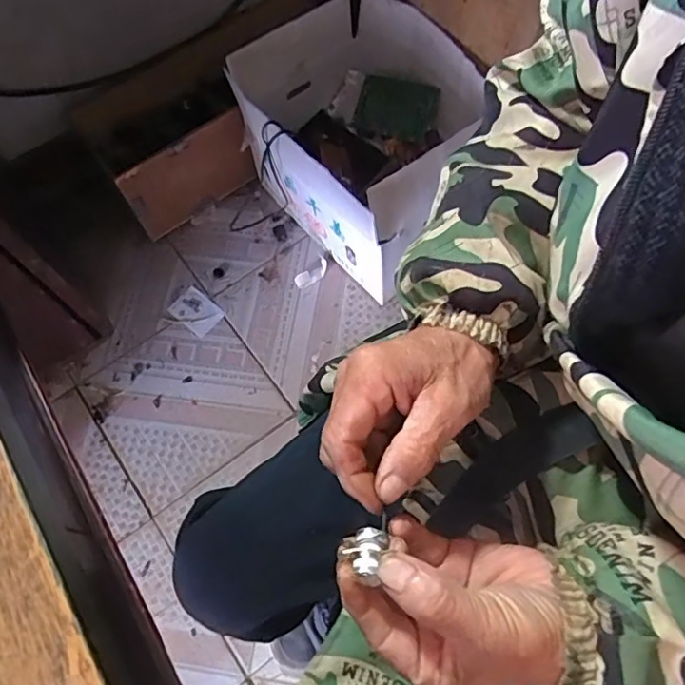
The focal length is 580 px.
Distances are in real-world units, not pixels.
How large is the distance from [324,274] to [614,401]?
101.0cm

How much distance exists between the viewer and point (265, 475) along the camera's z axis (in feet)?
1.77

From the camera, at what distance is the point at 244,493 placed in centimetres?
54.3

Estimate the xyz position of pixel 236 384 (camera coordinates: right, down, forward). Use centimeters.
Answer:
(-20.8, 8.3, 112.7)

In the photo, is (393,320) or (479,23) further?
(393,320)

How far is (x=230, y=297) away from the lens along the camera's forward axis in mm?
1215

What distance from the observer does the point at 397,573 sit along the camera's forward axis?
0.919ft

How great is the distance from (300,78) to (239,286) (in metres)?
0.45

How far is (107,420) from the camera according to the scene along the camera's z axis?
1.11m

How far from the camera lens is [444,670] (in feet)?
0.97

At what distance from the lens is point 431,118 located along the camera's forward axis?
1.10 meters

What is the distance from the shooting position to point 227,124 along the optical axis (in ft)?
3.83

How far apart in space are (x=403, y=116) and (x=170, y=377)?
687 mm

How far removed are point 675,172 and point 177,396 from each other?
1.03 meters

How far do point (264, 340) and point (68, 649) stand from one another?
956 mm

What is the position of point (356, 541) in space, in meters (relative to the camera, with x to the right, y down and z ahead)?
(0.007, 0.103, 0.297)

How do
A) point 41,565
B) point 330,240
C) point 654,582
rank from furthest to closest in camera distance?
point 330,240
point 654,582
point 41,565

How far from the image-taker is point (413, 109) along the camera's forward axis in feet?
3.63

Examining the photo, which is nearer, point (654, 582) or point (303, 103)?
point (654, 582)

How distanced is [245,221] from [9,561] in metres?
1.11

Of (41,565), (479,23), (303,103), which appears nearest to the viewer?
(41,565)

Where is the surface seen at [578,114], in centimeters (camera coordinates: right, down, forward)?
(15.5, -15.0, 37.8)
